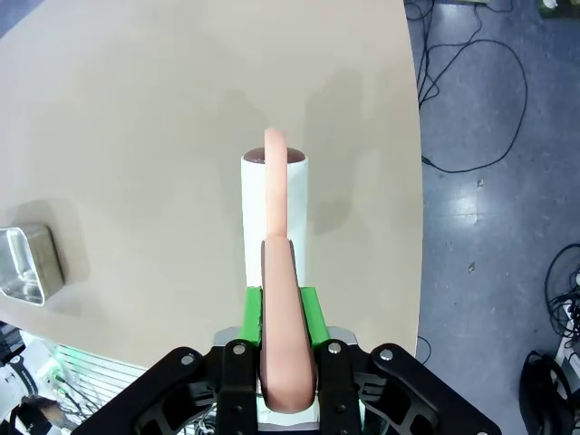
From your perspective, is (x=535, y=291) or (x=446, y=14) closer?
(x=446, y=14)

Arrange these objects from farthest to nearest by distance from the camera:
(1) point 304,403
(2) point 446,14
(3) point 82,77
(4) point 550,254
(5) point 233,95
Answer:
(4) point 550,254 → (2) point 446,14 → (3) point 82,77 → (5) point 233,95 → (1) point 304,403

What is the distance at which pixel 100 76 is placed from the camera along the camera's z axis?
33.1cm

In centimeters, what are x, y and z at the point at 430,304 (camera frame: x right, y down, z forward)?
(52.4, 31.0, 114.4)

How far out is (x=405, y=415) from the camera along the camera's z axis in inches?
3.68

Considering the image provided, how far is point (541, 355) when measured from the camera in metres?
1.09

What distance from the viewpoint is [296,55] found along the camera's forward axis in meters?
0.28

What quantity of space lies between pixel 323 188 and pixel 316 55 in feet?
0.42

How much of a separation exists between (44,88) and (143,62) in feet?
0.65

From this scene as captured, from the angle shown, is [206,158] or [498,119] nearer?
[206,158]

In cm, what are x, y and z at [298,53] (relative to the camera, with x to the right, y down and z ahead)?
(0.7, -16.0, 28.3)

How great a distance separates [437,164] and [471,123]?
187 mm

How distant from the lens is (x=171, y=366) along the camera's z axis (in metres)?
0.10

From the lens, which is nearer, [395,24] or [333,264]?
[395,24]

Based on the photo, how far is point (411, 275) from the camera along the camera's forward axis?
0.32 metres

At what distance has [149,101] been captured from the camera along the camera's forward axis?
12.88 inches

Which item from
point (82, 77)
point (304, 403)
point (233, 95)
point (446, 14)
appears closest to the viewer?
point (304, 403)

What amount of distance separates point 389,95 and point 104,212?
1.187ft

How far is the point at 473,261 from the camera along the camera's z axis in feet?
3.49

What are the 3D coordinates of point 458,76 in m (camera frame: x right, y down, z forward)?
(0.546, -0.479, 0.909)

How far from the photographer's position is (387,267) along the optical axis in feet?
1.05

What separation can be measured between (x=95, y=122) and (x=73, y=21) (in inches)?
6.42

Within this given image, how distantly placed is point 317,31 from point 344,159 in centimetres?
12.7
